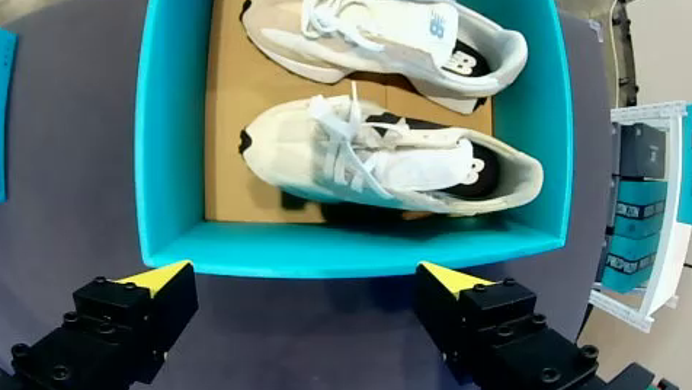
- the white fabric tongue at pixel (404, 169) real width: 3 centimeters
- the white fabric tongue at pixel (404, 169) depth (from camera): 23 centimeters
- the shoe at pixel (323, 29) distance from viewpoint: 24 centimeters
